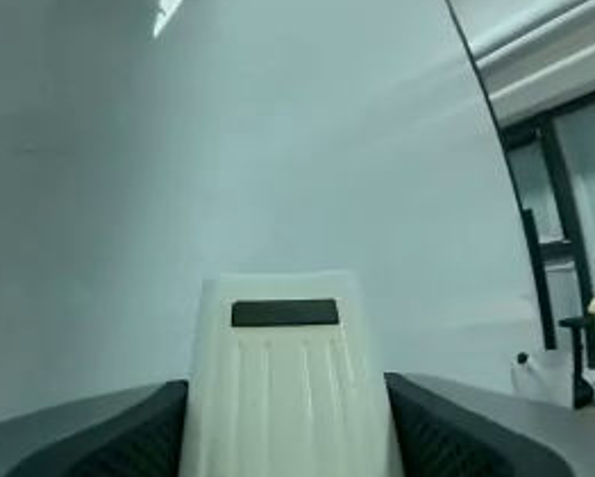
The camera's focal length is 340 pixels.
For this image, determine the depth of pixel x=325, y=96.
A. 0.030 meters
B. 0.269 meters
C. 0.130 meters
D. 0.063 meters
B
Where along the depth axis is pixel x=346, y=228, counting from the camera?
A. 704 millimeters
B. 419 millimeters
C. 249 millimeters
C
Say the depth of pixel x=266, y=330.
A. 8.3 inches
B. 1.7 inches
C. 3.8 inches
C
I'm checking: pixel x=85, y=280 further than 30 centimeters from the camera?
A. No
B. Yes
A
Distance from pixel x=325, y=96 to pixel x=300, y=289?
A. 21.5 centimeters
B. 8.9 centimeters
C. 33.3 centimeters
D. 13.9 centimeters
A
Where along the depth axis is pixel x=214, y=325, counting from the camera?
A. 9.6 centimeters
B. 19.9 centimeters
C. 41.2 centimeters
A
